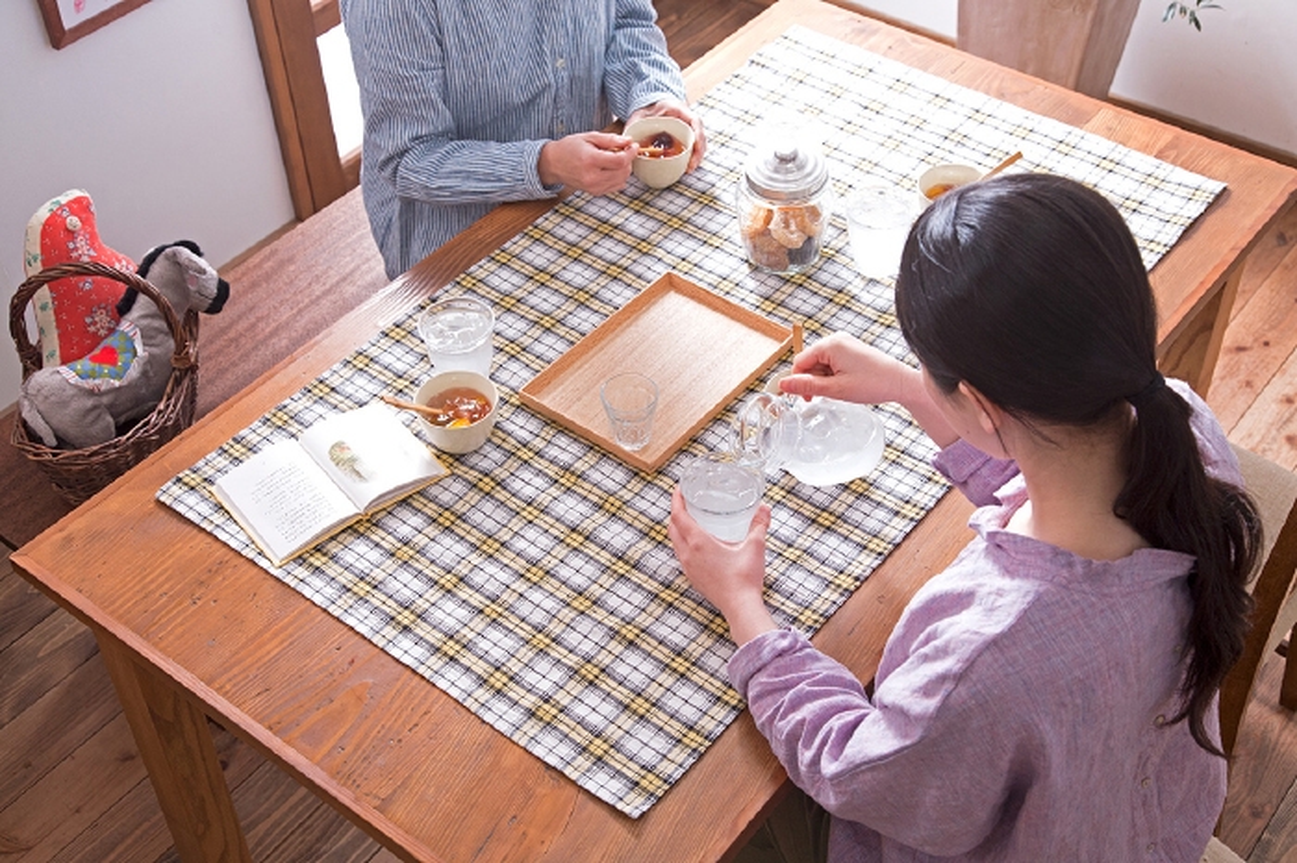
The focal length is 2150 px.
> Any idea how wide the wicker basket is?
Maybe 0.24 m.
> Going by actual dimensions, which is the bigger object here, the open book or the wooden tray at (669,356)?
The wooden tray, by longest dimension.
> What is the direct line distance between the open book at (325,480) and the wicker basket at (143,432)?
About 0.73 m apart.
